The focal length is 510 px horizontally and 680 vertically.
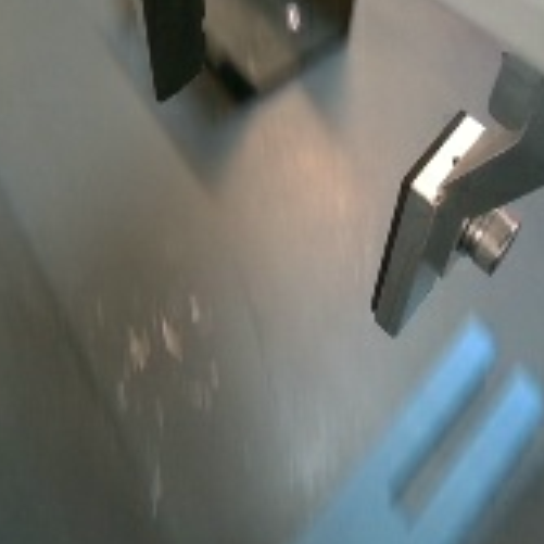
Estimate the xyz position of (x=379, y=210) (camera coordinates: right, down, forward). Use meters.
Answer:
(0.057, -0.025, 0.276)

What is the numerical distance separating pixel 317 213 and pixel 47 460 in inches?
6.27

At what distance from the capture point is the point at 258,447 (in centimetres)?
21.5

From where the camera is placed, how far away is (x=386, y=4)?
0.357 m

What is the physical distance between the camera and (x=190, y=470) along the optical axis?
0.682ft

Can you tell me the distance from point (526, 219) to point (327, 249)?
112 millimetres

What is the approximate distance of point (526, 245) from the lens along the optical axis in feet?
0.894

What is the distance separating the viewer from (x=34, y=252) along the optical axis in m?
0.248

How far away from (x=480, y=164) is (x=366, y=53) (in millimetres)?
249

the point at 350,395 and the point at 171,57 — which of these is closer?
the point at 171,57

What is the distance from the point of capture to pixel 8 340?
19.4 cm

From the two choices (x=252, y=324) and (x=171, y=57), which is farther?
(x=252, y=324)

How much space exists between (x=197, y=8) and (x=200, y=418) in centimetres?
12.4

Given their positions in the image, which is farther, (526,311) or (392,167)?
(392,167)

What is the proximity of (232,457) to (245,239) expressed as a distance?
0.283ft

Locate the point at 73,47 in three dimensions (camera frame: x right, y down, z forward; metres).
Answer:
(-0.126, -0.107, 0.315)

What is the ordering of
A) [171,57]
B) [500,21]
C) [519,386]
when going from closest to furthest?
[500,21]
[171,57]
[519,386]

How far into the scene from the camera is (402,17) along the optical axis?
0.352 meters

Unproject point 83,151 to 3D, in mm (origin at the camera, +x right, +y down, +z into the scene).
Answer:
(-105, -51, 279)

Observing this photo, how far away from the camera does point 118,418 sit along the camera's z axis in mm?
215

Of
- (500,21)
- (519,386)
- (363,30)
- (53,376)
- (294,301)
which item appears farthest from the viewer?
(363,30)

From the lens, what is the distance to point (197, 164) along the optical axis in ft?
0.919

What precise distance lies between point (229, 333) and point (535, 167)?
0.535ft
